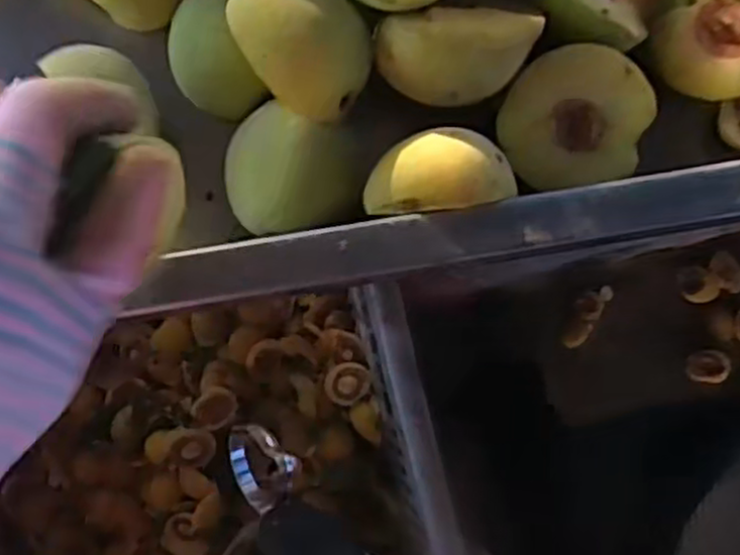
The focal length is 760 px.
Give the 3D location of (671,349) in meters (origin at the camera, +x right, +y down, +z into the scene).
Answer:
(0.292, 0.075, 0.767)

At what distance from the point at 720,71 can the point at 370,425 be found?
0.32m

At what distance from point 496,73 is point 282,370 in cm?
32.5

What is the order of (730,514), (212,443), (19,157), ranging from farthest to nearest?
(212,443)
(730,514)
(19,157)

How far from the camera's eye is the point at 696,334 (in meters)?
0.77

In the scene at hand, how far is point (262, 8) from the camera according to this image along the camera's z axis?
0.31m

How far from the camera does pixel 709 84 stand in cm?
36.5

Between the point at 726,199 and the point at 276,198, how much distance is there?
0.18 metres

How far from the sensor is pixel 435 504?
1.500ft

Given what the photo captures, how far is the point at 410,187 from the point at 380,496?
1.080 feet

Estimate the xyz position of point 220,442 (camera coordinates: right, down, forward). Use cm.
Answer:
(-11.4, 12.6, 55.9)

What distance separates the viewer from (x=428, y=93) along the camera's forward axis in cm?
33.3

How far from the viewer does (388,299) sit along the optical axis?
0.47m

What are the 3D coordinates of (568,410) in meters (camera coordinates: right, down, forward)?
(0.193, 0.134, 0.756)

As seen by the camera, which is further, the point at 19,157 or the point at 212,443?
the point at 212,443

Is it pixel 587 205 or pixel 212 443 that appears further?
pixel 212 443

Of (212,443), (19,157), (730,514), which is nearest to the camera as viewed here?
(19,157)

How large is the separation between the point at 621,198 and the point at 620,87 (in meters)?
0.05

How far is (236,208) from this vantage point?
0.34 meters

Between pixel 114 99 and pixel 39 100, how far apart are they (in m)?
0.03

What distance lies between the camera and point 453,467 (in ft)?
2.36

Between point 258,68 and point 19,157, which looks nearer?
point 19,157

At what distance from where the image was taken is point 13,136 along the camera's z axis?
22.0 centimetres
